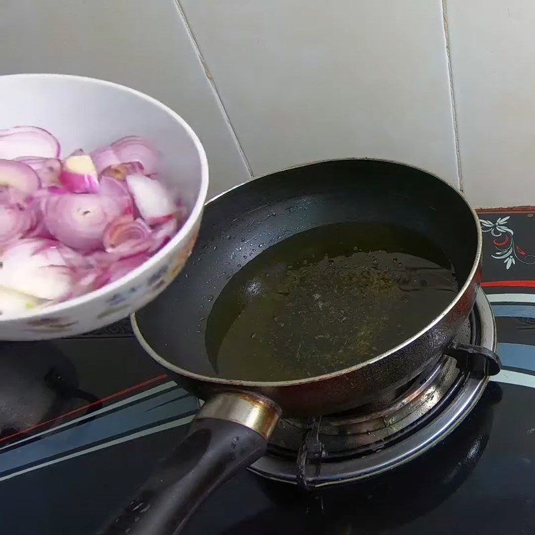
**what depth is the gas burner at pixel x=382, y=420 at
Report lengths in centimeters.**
It's about 59.5 cm away.

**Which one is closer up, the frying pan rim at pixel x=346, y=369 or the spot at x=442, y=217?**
The frying pan rim at pixel x=346, y=369 is closer to the camera.

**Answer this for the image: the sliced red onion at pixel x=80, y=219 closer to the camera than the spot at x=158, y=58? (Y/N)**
Y.

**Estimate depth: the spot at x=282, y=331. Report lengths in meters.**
Roughly 0.636 m.

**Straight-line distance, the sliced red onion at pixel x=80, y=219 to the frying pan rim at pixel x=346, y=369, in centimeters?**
Roughly 17.9 cm in a straight line.

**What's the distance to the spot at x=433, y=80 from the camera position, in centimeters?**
71.7 cm, roughly.

